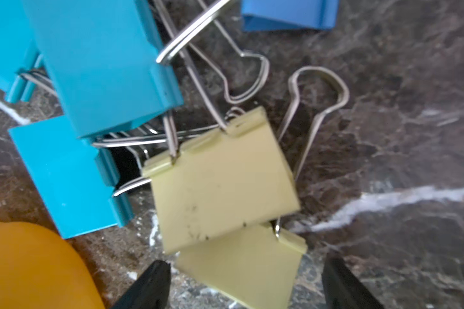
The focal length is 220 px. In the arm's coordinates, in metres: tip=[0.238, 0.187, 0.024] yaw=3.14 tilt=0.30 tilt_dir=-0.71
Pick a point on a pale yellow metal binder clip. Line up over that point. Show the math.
Pale yellow metal binder clip: at (246, 263)
Spot straight below the gripper: (243, 272)
Gap right in the image ≈ 0.002 m
Gap up in the image ≈ 0.006 m
Image right, in the arm's axes = (cos(yaw), sin(yaw)) = (cos(3.14), sin(3.14)) = (-1.000, 0.002)
Image up, in the arm's axes = (-sin(yaw), cos(yaw)) = (-0.002, -1.000)
Move = gap right * image right + gap up * image up = 0.002 * (-1.000, 0.002) + 0.006 * (-0.002, -1.000) = (-0.002, -0.006) m
Goal = tip + move = (0.238, 0.187) + (-0.002, -0.006) = (0.236, 0.181) m
Distance to move = sqrt((-0.002)^2 + (-0.006)^2) = 0.006 m
Lined up already (within 0.02 m)? 0.006 < 0.02, so yes
